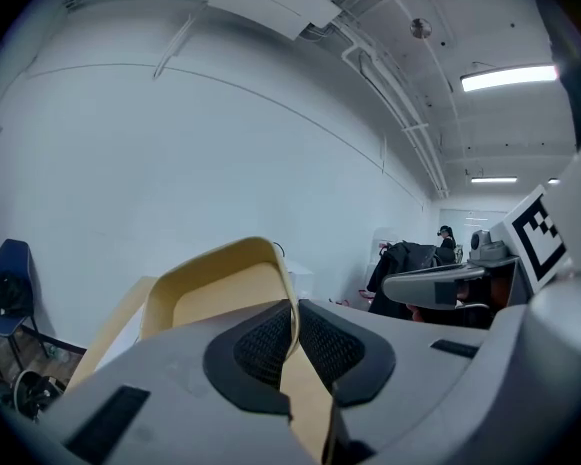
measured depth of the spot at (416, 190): 2.65 meters
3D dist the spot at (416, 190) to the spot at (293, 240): 3.24 meters
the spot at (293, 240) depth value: 1.16 meters
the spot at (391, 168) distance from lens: 1.94 meters
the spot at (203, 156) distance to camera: 0.76 meters
